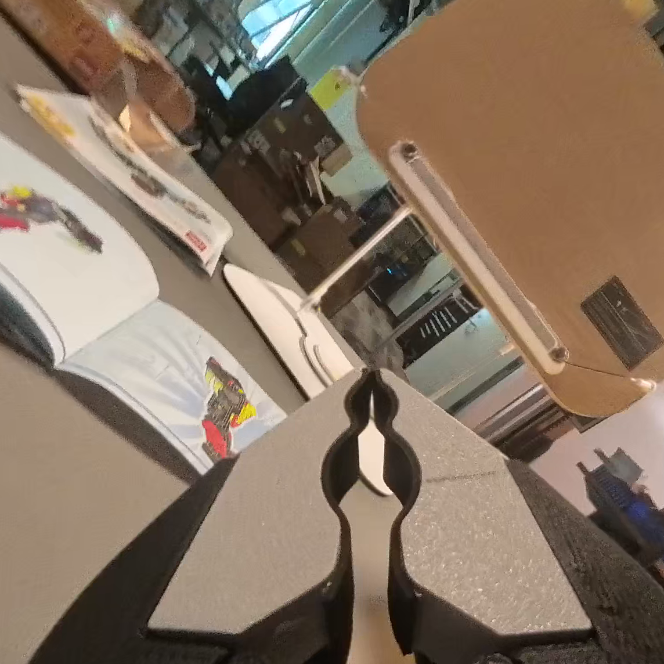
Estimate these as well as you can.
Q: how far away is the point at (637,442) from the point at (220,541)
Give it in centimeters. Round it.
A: 559 cm
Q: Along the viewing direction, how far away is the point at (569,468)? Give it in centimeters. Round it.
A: 406 cm
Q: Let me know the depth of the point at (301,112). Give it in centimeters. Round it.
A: 395 cm
